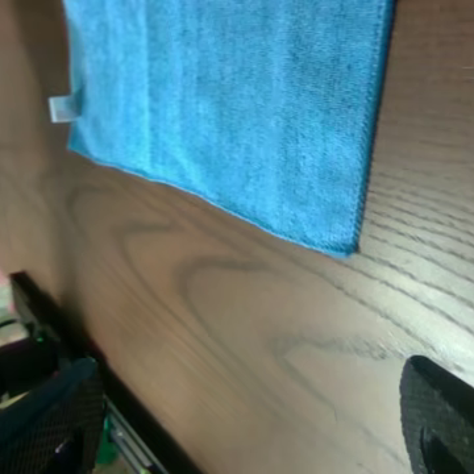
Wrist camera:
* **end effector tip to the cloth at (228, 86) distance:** 17.4 cm
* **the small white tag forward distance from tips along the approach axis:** 30.0 cm
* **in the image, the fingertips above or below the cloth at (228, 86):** below
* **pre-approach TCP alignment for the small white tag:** left 15.7 cm and up 2.0 cm
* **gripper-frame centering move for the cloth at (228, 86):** left 1.1 cm and up 4.9 cm
